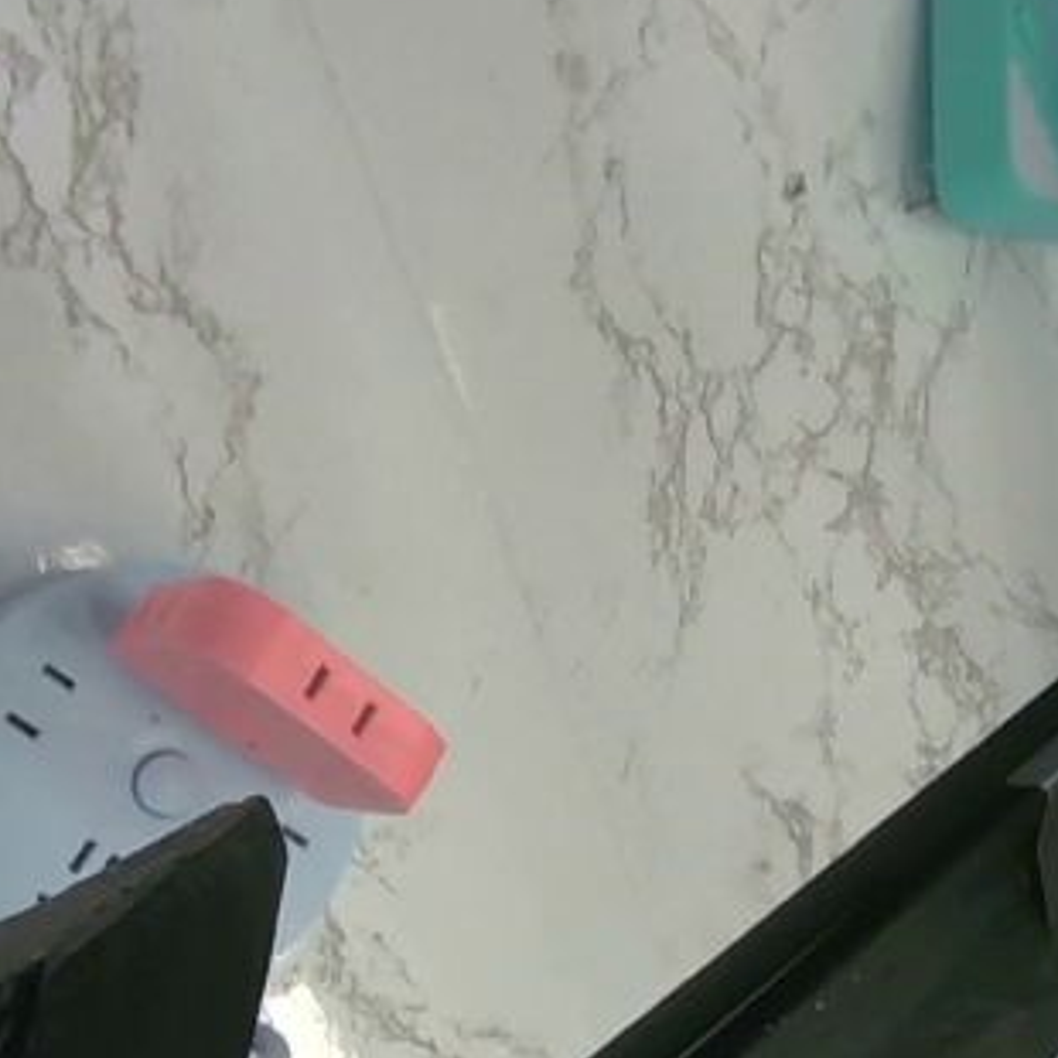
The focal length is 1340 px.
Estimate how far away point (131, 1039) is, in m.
0.107
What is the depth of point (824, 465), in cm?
48.0
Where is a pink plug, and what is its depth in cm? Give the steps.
Pixel: (209, 639)
Endpoints: (150, 594), (415, 799)
Span in the image = sqrt((415 - 150)**2 + (799 - 594)**2) = 335 px
True span ~ 6.8 cm
Distance = focal length * true span / span in the image = 1340 * 6.8 / 335 = 27.2 cm
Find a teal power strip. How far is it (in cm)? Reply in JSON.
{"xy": [1005, 5], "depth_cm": 47.5}
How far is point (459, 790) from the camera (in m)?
0.388
